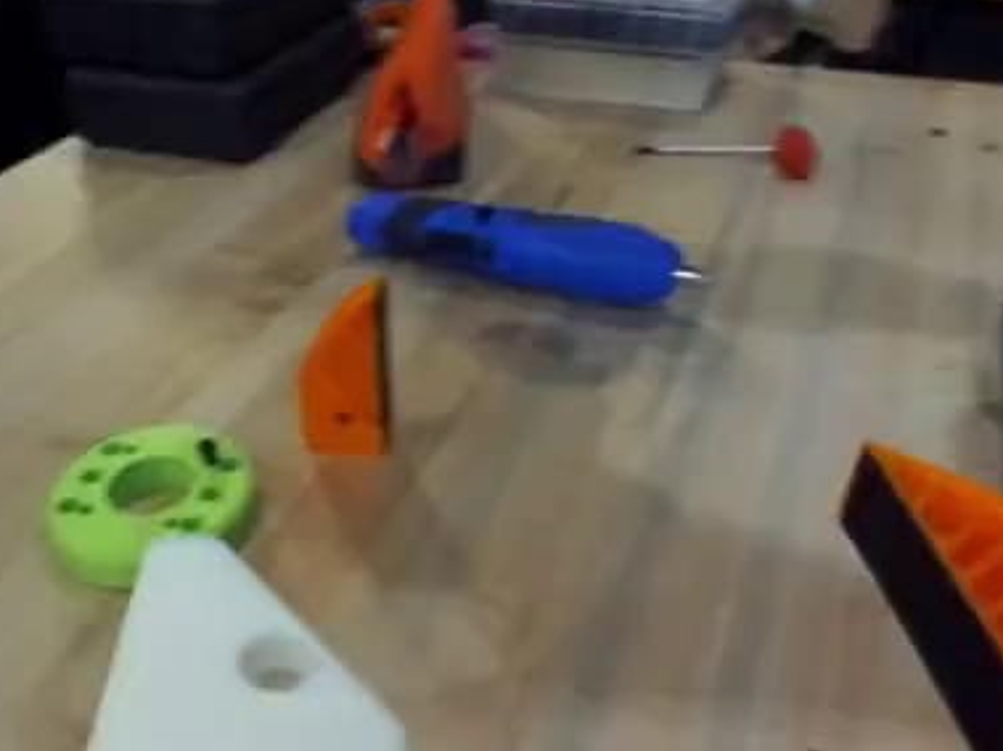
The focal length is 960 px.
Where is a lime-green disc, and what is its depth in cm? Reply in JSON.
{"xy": [154, 485], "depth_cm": 43.7}
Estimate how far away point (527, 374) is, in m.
0.507
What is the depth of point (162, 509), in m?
0.429
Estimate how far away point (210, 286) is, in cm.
59.2
